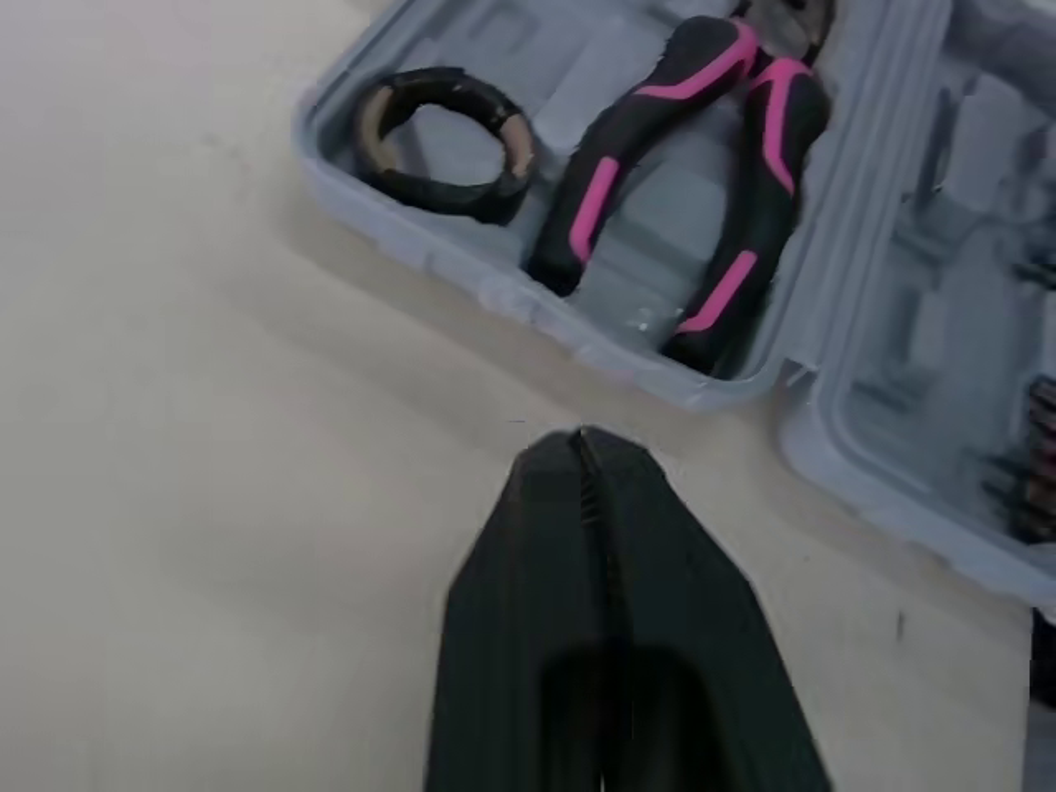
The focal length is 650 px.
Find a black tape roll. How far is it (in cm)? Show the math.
Location: (386, 103)
Opposite edges: (352, 122), (535, 157)
Size in the image = √((535 − 352)² + (157 − 122)²) = 186 px
Real size ≈ 4.3 cm
Depth = focal length × real size ÷ size in the image = 650 × 4.3 ÷ 186 = 15.0 cm
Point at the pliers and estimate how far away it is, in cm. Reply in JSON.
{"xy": [713, 53], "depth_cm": 17.4}
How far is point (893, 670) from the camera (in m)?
0.16
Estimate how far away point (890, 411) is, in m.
0.17
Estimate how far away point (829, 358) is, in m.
0.15
